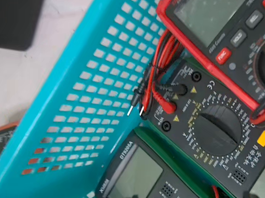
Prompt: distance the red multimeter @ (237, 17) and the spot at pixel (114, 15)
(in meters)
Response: 0.099 meters

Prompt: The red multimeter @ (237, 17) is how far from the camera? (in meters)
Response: 0.154 meters

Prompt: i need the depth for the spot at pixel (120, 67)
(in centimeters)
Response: 23.8 centimeters

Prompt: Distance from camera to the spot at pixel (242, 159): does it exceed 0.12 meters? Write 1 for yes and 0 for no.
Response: 1

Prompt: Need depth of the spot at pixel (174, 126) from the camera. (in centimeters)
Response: 24.0 centimeters

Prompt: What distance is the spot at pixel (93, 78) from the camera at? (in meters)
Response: 0.226 meters

